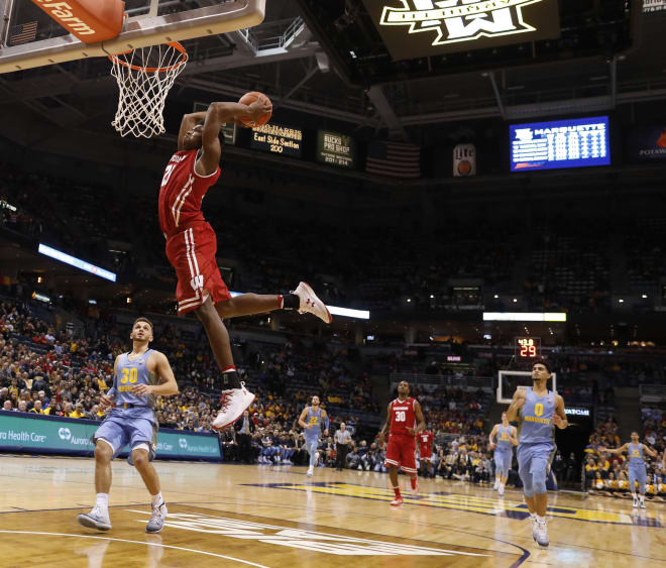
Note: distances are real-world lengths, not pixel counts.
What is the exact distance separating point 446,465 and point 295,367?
11.5m

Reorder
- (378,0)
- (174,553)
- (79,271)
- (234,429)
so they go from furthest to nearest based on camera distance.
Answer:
1. (79,271)
2. (234,429)
3. (378,0)
4. (174,553)

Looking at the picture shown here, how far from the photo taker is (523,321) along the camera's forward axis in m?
29.8

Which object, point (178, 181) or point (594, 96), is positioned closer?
point (178, 181)

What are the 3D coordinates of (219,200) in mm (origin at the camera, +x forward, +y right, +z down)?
(34906, -6177, -4557)

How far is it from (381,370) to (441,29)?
23.4 metres

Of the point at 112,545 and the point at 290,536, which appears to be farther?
the point at 290,536

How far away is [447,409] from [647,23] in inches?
655

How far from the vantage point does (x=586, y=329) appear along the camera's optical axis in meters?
32.8

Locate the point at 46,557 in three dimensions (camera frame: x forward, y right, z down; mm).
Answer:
(3695, -1648, 1575)

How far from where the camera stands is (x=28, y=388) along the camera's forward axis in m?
15.6

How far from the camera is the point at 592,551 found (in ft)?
19.9

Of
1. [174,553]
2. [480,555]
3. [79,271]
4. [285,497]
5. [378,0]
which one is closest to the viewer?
[174,553]

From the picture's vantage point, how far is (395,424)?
1066cm

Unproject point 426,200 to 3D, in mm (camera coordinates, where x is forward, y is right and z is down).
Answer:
(35562, 5174, -4643)

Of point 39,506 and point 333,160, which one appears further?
point 333,160

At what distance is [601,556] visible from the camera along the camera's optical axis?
573 centimetres

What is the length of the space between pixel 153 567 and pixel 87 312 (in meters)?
25.8

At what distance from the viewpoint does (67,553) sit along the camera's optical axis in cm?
387

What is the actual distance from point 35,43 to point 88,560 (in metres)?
4.92

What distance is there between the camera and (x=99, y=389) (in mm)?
17781

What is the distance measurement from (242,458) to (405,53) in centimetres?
1269

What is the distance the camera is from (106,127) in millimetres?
29000
